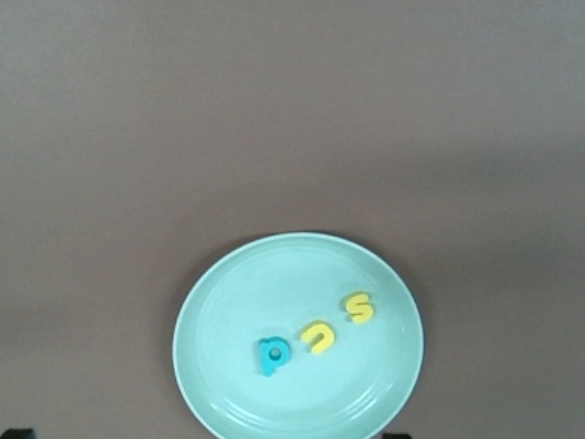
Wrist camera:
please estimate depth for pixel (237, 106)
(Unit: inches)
17.1 inches.
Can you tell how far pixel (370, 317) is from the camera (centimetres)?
47.6 centimetres.
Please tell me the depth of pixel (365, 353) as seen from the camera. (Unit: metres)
0.484 metres.
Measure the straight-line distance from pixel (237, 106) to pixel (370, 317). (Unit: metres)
0.198 metres.
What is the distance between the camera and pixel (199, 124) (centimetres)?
43.4 centimetres.
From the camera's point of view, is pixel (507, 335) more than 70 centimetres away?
No.
